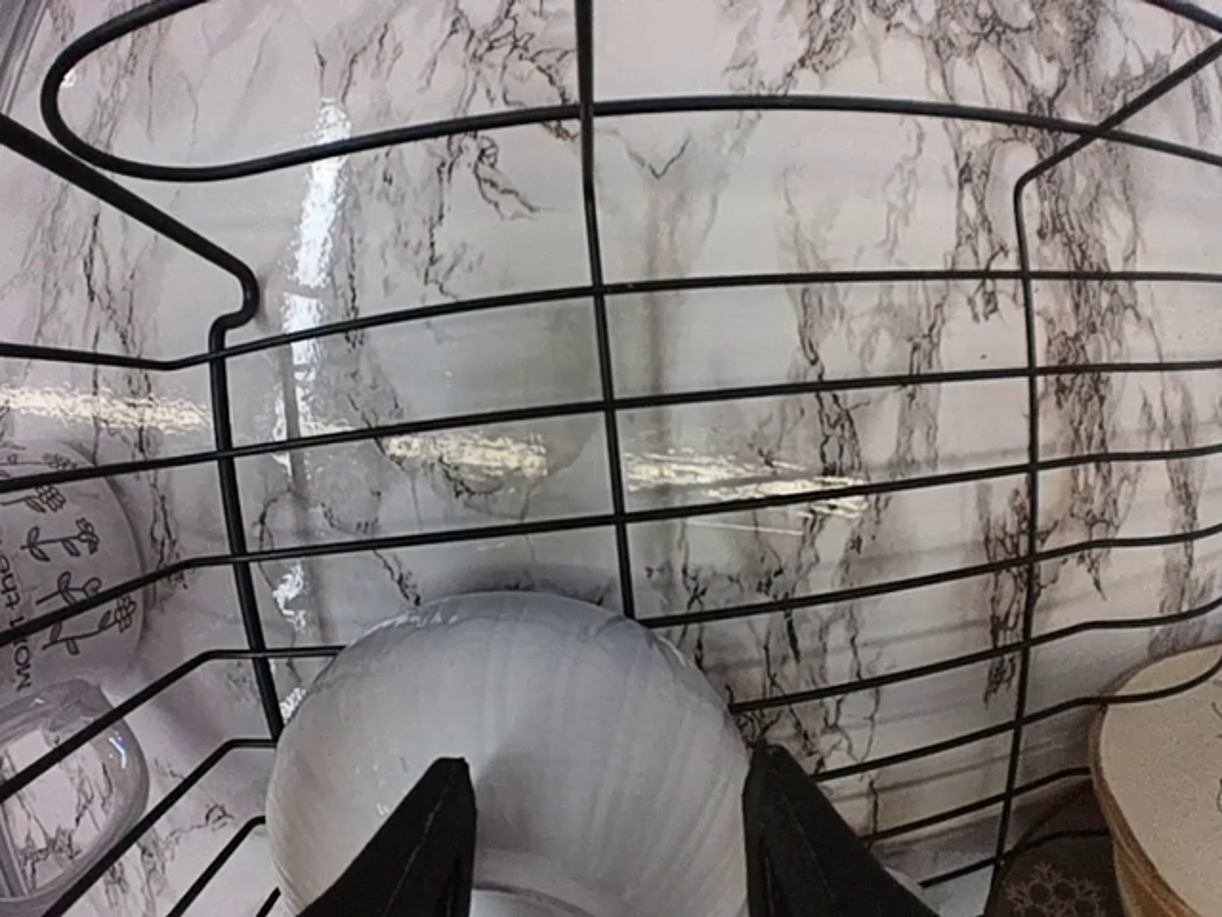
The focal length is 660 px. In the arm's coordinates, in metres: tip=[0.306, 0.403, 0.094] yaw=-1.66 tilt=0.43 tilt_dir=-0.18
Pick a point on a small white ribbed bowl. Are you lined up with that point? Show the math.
Small white ribbed bowl: pixel (604, 753)
Spot straight below the gripper: (608, 767)
Offset right in the image ≈ -0.001 m
Offset up in the image ≈ 0.001 m
Image right, in the arm's axes = (cos(yaw), sin(yaw)) = (cos(-1.66), sin(-1.66)) = (-0.089, -0.996)
Image up, in the arm's axes = (-sin(yaw), cos(yaw)) = (0.996, -0.089)
Move = offset right × image right + offset up × image up = -0.001 × (-0.089, -0.996) + 0.001 × (0.996, -0.089) = (0.001, 0.001) m
Goal = tip + move = (0.306, 0.403) + (0.001, 0.001) = (0.307, 0.404) m
Distance to move = √(0.001² + 0.001²) = 0.001 m
Lined up (within 0.02 m)? 0.001 < 0.02, so yes
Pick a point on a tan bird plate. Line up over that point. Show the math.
Tan bird plate: pixel (1131, 744)
Spot straight below the gripper: (608, 767)
Offset right in the image ≈ 0.153 m
Offset up in the image ≈ -0.035 m (measured in the arm's xy plane; from this camera angle, the point appears above the landing spot)
Image right, in the arm's axes = (cos(yaw), sin(yaw)) = (cos(-1.66), sin(-1.66)) = (-0.089, -0.996)
Image up, in the arm's axes = (-sin(yaw), cos(yaw)) = (0.996, -0.089)
Move = offset right × image right + offset up × image up = 0.153 × (-0.089, -0.996) + (-0.035) × (0.996, -0.089) = (-0.048, -0.149) m
Goal = tip + move = (0.306, 0.403) + (-0.048, -0.149) = (0.258, 0.254) m
Distance to move = √((-0.048)² + (-0.149)²) = 0.157 m
Already lined up (within 0.02 m)? 0.157 ≥ 0.02, so no
